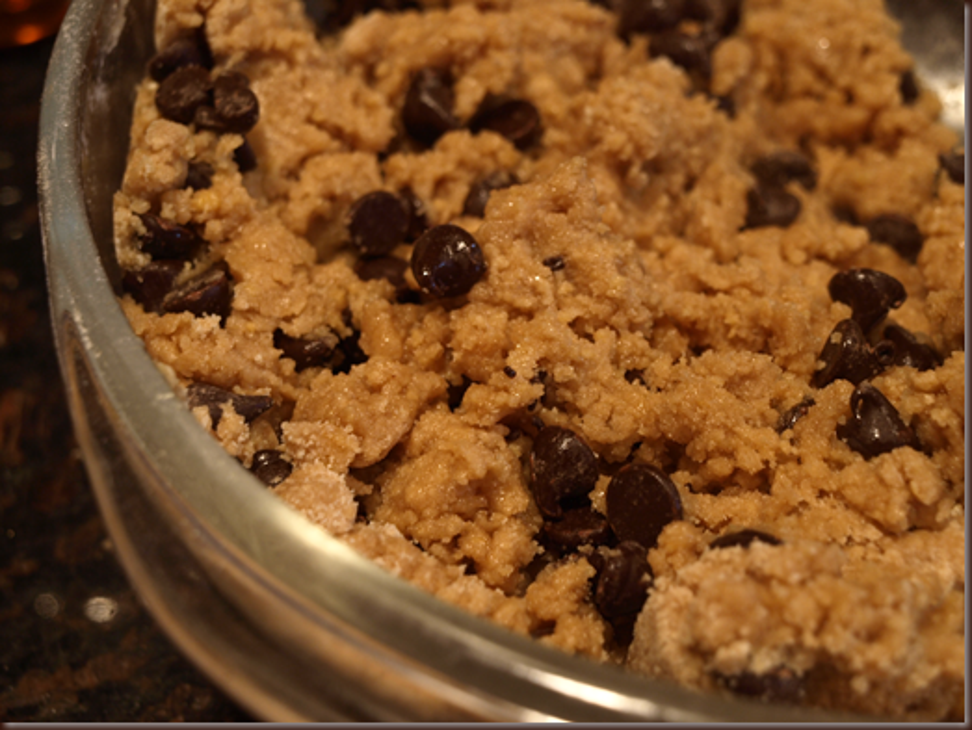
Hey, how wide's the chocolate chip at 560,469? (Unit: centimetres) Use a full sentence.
A gripper closing on the chocolate chip at 560,469 needs an opening of about 1.1 cm.
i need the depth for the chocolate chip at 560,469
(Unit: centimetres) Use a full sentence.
The z-distance from the camera to the chocolate chip at 560,469 is 15.9 cm.
